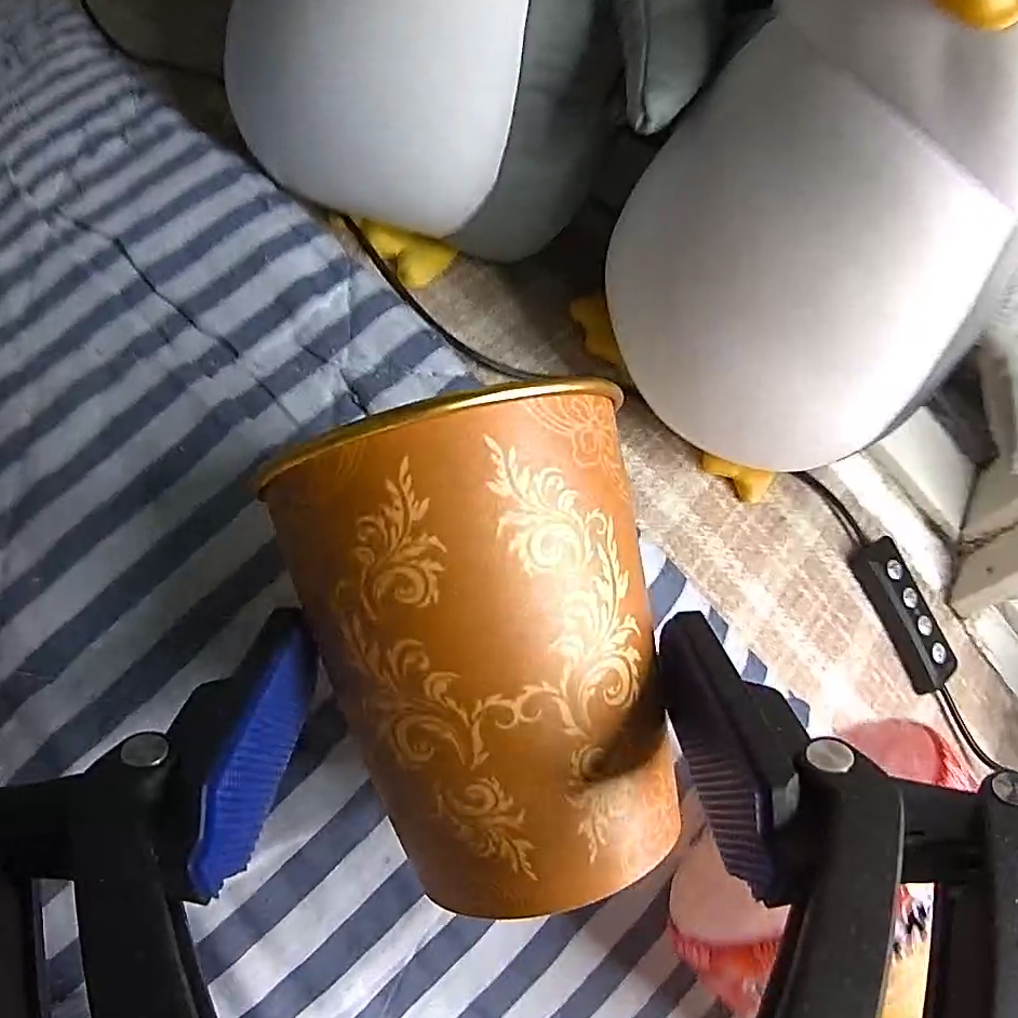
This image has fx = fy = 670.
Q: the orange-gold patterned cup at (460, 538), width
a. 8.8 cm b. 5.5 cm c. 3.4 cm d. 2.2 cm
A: b
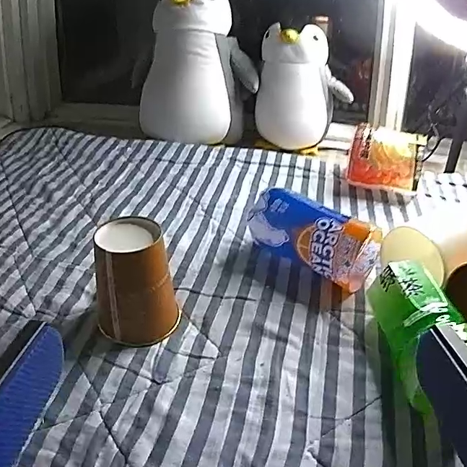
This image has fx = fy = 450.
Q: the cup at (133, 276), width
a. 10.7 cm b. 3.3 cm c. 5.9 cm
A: c
